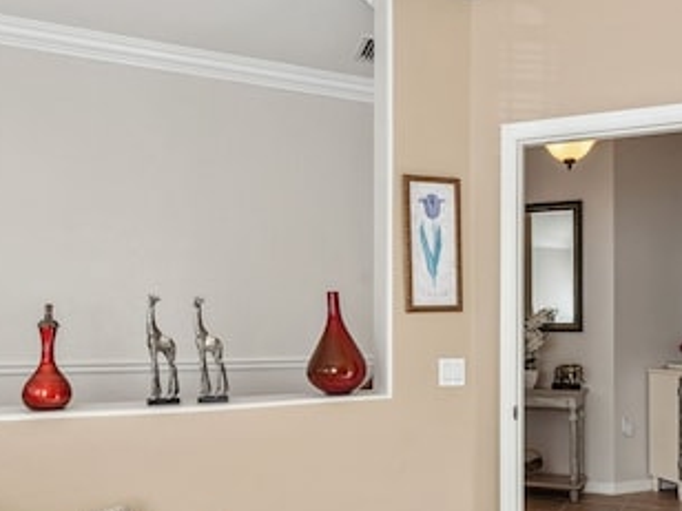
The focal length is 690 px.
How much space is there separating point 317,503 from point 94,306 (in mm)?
1810

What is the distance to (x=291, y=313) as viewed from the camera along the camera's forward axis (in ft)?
13.4

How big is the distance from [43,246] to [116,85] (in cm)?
89

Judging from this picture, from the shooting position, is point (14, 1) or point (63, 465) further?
point (14, 1)

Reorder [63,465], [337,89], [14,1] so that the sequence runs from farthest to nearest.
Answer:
[337,89] → [14,1] → [63,465]

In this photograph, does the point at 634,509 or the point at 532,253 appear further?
the point at 532,253

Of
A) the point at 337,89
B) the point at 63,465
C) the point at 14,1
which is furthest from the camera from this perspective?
the point at 337,89

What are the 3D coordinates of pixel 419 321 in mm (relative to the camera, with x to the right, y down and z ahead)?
(307, 257, 2627)

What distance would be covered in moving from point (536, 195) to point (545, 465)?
1.96 meters

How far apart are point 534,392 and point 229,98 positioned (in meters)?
2.65

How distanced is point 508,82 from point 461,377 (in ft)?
3.82

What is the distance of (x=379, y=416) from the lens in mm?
2556

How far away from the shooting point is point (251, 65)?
13.2 ft

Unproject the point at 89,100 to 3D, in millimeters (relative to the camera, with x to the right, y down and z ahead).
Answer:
(-1194, -744, 3836)

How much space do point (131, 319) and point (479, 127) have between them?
210cm

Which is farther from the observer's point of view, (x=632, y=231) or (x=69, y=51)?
(x=632, y=231)

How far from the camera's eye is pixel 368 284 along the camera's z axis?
4242 millimetres

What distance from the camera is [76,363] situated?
368 cm

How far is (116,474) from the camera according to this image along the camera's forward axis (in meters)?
2.33

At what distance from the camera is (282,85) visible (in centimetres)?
412

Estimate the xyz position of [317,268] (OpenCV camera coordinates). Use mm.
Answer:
(-112, 88, 4141)

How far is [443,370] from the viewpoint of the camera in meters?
2.63

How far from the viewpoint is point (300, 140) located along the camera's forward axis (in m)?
4.16
